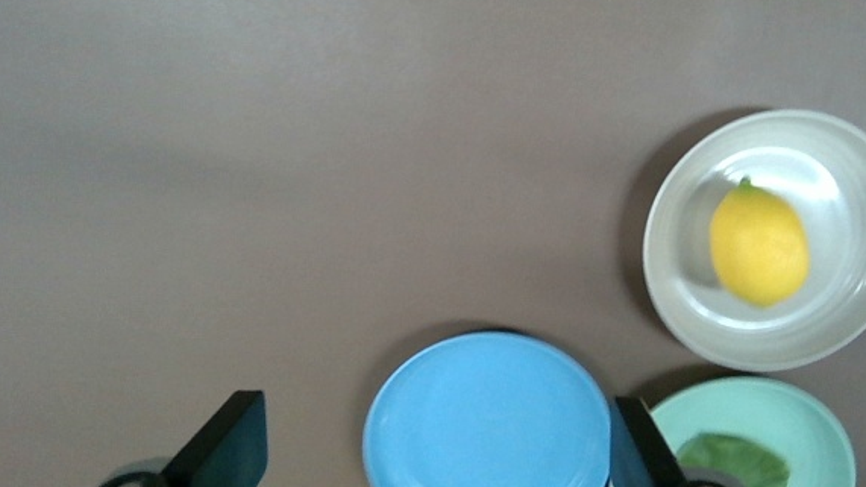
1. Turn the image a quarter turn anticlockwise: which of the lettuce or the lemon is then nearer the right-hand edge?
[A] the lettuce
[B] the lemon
A
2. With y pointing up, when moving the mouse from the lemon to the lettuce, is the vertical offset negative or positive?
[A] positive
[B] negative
B
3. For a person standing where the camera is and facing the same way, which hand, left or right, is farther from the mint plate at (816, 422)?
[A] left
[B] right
A
